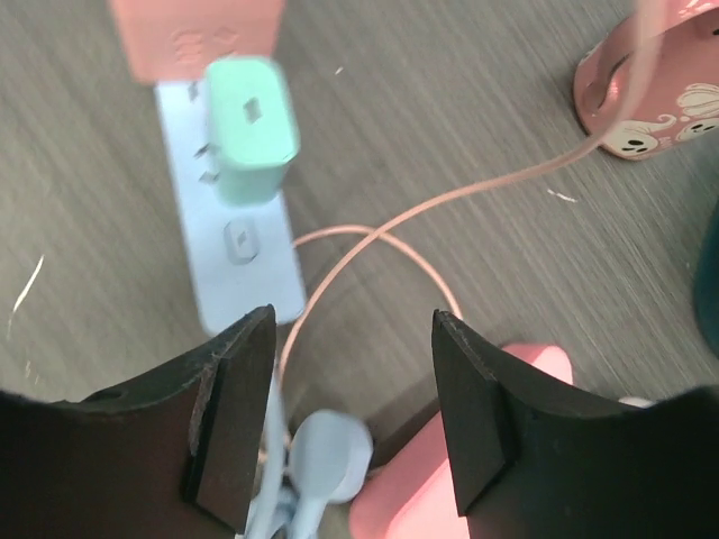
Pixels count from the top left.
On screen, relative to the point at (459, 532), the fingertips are higher.
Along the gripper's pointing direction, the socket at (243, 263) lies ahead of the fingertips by 0.04 m.
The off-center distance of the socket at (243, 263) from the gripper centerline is 0.05 m left.
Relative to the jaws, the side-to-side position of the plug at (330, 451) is 0.01 m left.
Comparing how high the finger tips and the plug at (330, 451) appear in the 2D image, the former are higher.
